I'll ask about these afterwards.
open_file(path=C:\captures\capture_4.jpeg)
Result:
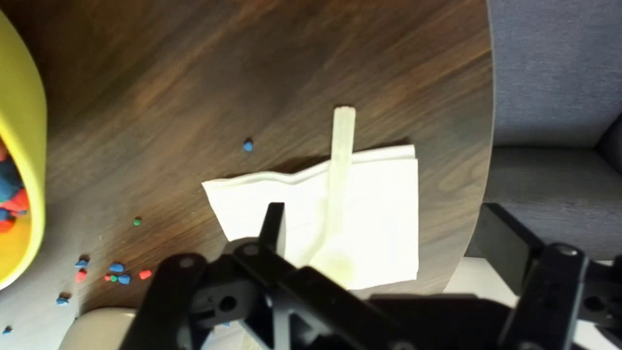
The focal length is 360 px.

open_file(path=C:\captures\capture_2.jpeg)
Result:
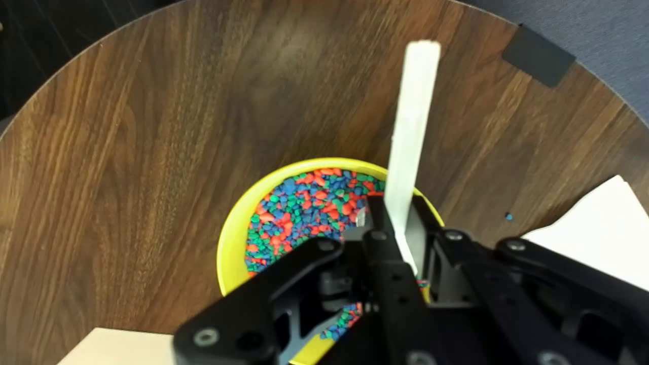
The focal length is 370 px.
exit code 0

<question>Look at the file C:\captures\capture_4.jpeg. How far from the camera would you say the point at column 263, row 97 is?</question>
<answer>About 17.4 cm.</answer>
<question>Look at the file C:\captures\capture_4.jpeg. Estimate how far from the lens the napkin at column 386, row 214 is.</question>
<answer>About 22.4 cm.</answer>
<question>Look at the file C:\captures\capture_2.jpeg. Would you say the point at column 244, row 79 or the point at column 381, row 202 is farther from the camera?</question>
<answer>The point at column 244, row 79.</answer>
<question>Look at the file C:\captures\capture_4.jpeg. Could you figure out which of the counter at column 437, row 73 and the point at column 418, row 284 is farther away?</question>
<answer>The point at column 418, row 284.</answer>
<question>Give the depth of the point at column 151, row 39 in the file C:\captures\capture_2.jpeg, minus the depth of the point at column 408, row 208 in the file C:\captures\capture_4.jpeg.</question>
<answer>8.3 cm.</answer>
